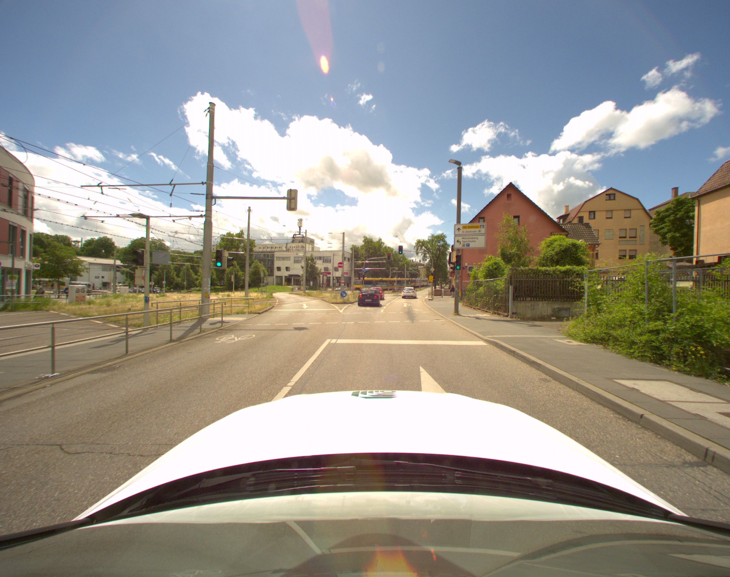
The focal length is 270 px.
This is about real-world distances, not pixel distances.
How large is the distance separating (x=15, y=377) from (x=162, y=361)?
6.85 ft

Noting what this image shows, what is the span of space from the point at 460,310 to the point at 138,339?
15413 millimetres

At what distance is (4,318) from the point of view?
12.6 meters

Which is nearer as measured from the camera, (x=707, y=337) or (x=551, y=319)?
(x=707, y=337)

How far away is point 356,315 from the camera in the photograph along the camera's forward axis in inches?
558

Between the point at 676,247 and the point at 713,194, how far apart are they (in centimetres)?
883

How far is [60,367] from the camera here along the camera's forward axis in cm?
538

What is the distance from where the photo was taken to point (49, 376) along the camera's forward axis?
185 inches

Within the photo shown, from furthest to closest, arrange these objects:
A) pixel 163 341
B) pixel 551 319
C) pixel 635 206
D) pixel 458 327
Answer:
pixel 635 206 > pixel 551 319 > pixel 458 327 > pixel 163 341

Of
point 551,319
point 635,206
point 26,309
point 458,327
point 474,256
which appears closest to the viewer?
point 458,327

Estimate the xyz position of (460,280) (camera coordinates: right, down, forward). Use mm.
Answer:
(8888, -604, 26955)

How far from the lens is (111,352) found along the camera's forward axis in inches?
258

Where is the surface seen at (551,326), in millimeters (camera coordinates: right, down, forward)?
(6898, 1464, 10363)

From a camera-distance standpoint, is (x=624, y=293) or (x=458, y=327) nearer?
(x=624, y=293)

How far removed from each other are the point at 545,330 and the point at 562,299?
4.99 meters

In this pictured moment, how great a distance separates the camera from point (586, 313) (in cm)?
789

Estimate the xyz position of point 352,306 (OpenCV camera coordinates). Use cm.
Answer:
(-133, 146, 2050)

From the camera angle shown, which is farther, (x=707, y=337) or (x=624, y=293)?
(x=624, y=293)

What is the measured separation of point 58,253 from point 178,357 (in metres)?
49.7

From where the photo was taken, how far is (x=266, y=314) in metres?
14.7

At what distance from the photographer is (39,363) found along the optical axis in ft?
18.8

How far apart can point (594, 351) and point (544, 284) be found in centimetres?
818

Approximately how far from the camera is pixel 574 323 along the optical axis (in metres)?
8.34
